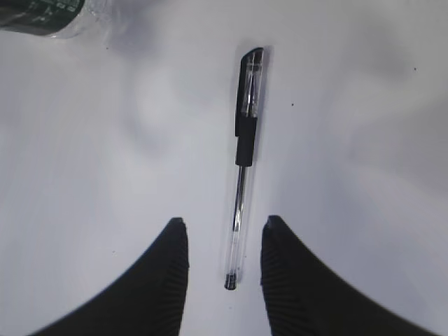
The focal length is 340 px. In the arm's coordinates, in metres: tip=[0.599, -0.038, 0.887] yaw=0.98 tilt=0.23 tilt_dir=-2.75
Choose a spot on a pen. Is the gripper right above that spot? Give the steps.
Pen: at (245, 140)
Spot straight below the gripper: (246, 154)
Offset right in the image ≈ -0.001 m
Offset up in the image ≈ 0.008 m
Image right, in the arm's axes = (cos(yaw), sin(yaw)) = (cos(0.98), sin(0.98)) = (0.557, 0.830)
Image up, in the arm's axes = (-sin(yaw), cos(yaw)) = (-0.830, 0.557)
Move = offset right × image right + offset up × image up = -0.001 × (0.557, 0.830) + 0.008 × (-0.830, 0.557) = (-0.007, 0.004) m
Target = tip + move = (0.599, -0.038) + (-0.007, 0.004) = (0.592, -0.034) m
Length of the move = √((-0.007)² + 0.004²) = 0.008 m
Lined up (within 0.02 m)? 0.008 < 0.02, so yes
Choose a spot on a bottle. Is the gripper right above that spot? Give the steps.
Bottle: at (42, 14)
Spot straight below the gripper: (246, 154)
Offset right in the image ≈ -0.099 m
Offset up in the image ≈ 0.074 m
Image right, in the arm's axes = (cos(yaw), sin(yaw)) = (cos(0.98), sin(0.98)) = (0.557, 0.830)
Image up, in the arm's axes = (-sin(yaw), cos(yaw)) = (-0.830, 0.557)
Move = offset right × image right + offset up × image up = -0.099 × (0.557, 0.830) + 0.074 × (-0.830, 0.557) = (-0.117, -0.041) m
Target = tip + move = (0.599, -0.038) + (-0.117, -0.041) = (0.482, -0.079) m
Length of the move = √((-0.117)² + (-0.041)²) = 0.124 m
Lined up (within 0.02 m)? 0.124 ≥ 0.02, so no
